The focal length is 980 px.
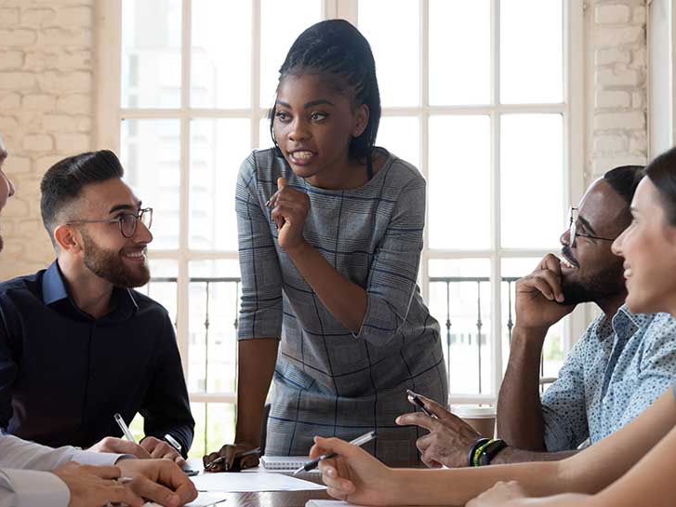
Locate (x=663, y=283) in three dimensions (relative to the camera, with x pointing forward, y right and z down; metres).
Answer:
(1.33, 0.43, 0.04)

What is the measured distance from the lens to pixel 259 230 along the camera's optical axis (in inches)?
81.3

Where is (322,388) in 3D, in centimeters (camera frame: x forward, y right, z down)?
(212, -3, 29)

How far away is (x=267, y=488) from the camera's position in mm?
1561

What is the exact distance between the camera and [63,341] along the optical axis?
7.49ft

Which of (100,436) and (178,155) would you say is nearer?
(100,436)

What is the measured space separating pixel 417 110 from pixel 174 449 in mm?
2713

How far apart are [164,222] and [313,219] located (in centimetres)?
238

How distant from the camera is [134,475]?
149 centimetres

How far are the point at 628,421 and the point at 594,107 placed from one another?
269 centimetres

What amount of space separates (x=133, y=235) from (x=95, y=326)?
284 millimetres

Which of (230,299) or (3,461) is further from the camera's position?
(230,299)

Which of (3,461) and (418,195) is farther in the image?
(418,195)

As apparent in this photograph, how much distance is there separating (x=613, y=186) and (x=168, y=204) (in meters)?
2.72

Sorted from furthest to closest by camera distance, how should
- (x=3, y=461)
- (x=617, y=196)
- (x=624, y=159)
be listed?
(x=624, y=159)
(x=617, y=196)
(x=3, y=461)

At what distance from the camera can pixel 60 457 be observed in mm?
1670

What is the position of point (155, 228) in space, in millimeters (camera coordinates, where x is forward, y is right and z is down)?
(4392, -819, -113)

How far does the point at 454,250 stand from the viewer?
4.29 m

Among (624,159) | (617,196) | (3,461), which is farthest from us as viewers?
(624,159)

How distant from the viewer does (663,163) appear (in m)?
1.34

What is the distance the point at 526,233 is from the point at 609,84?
71cm

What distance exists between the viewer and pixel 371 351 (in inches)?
82.1

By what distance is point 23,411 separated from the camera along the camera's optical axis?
2.22 meters
